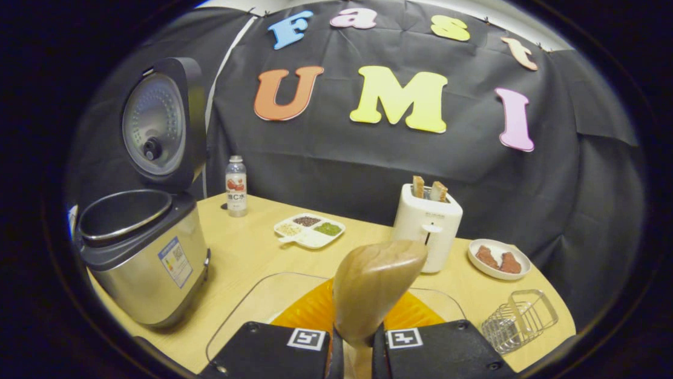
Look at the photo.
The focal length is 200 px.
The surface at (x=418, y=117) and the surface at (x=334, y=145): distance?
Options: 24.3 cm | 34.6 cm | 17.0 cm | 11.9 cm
34.6 cm
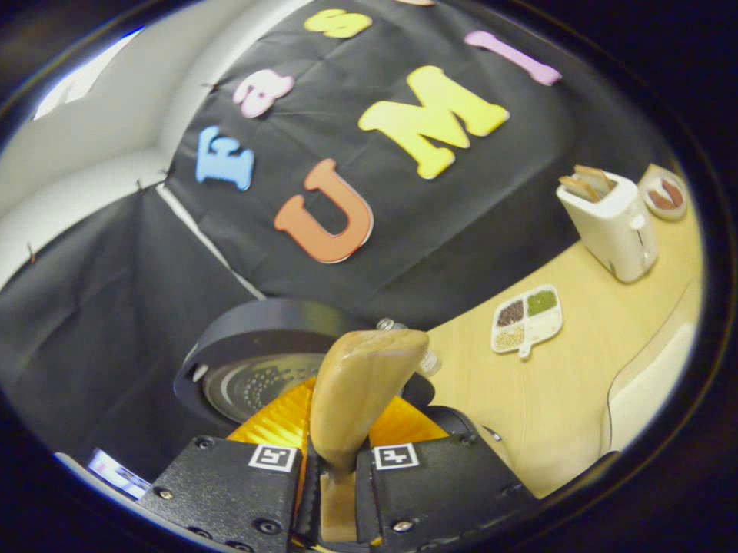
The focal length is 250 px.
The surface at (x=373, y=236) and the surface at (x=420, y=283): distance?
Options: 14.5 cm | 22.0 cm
22.0 cm
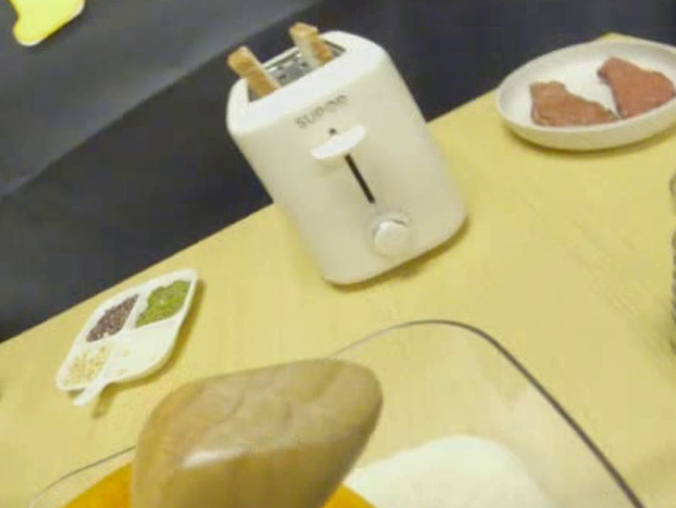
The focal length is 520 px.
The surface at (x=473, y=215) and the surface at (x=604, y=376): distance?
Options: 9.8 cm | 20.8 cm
20.8 cm
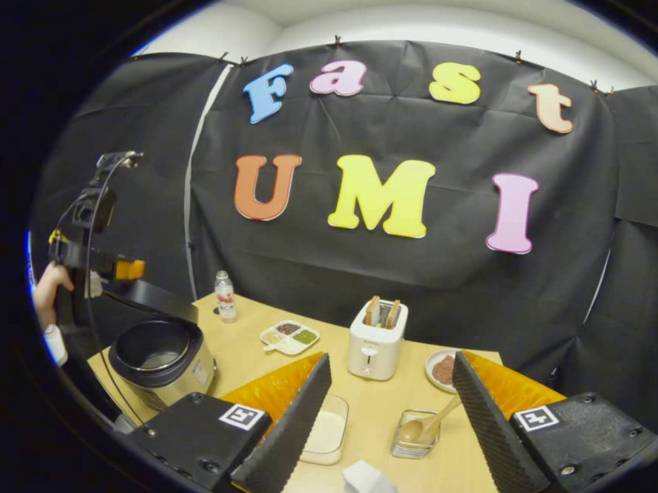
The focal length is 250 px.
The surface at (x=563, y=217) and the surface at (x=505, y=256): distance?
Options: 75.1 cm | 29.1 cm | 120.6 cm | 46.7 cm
29.1 cm
